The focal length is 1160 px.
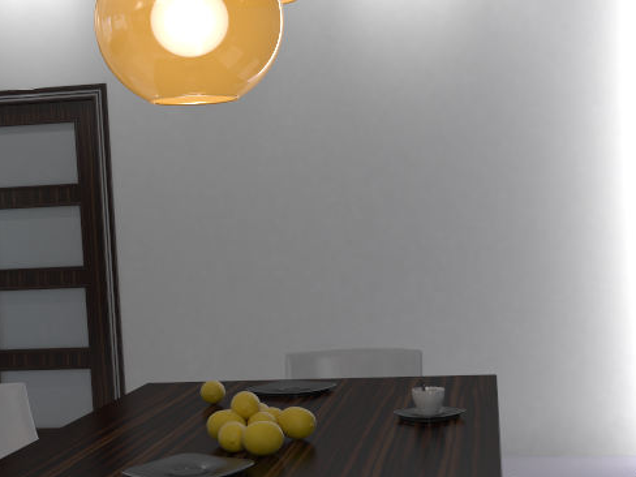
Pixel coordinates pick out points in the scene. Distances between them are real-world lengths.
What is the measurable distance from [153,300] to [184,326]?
0.73 feet

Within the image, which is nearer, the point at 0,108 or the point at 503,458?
the point at 503,458

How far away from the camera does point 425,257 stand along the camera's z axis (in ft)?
19.8

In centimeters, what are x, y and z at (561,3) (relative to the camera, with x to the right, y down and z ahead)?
(121, -116, 590)

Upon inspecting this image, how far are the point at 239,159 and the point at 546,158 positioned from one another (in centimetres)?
159

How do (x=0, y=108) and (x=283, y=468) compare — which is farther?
(x=0, y=108)

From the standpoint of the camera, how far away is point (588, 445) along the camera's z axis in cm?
593

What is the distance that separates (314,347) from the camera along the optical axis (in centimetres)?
612

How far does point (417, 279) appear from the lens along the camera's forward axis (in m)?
6.03

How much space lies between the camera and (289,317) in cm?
614

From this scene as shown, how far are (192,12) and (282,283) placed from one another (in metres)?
4.14

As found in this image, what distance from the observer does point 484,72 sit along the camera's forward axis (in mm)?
5962

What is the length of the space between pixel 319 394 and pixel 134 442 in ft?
2.51

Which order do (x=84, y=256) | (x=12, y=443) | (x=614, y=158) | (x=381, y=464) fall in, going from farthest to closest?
(x=84, y=256) > (x=614, y=158) > (x=12, y=443) > (x=381, y=464)

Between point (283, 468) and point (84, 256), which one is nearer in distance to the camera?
point (283, 468)

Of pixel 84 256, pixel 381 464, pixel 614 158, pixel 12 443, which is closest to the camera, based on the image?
pixel 381 464

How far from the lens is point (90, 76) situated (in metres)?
6.26

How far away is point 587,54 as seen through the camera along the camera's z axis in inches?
232

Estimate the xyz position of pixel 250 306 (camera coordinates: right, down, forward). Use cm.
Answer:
(-36, 37, 617)

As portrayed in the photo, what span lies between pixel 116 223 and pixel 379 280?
1.46 metres

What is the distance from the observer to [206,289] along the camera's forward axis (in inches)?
244

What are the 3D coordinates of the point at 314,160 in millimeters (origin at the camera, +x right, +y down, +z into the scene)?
(-18, -402, 6096)

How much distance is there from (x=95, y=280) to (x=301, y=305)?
1.15 m
